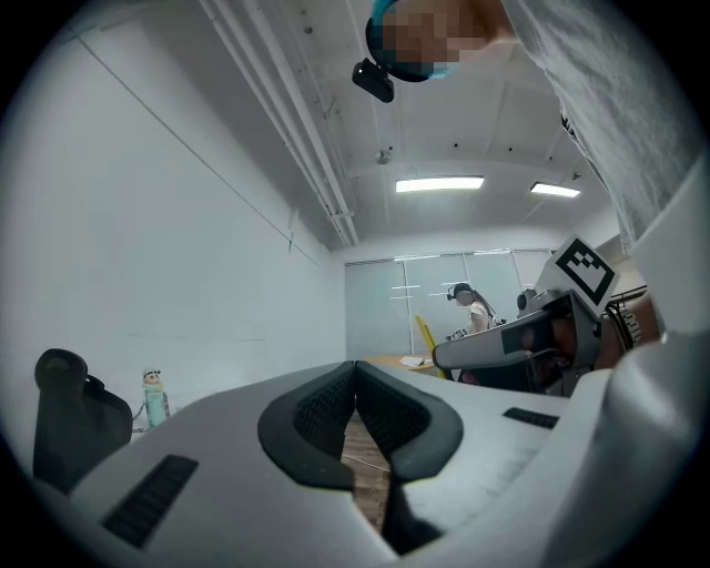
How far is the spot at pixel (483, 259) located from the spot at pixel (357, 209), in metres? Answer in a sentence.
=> In the real scene, the spot at pixel (483, 259) and the spot at pixel (357, 209) are separated by 2.562 metres, point to point.
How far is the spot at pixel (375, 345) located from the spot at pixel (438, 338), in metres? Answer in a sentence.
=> In the real scene, the spot at pixel (375, 345) and the spot at pixel (438, 338) are separated by 0.968 metres, point to point.
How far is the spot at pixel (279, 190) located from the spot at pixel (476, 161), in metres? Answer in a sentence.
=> In the real scene, the spot at pixel (279, 190) and the spot at pixel (476, 161) are separated by 2.935 metres, point to point.
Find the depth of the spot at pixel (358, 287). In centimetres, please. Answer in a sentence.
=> The spot at pixel (358, 287) appears at a camera distance of 281.1 centimetres.
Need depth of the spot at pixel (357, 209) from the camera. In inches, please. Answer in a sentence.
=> Measured from the camera, the spot at pixel (357, 209) is 129.1 inches away.
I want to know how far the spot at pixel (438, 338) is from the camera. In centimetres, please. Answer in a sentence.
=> The range from the camera to the spot at pixel (438, 338) is 228.6 centimetres.
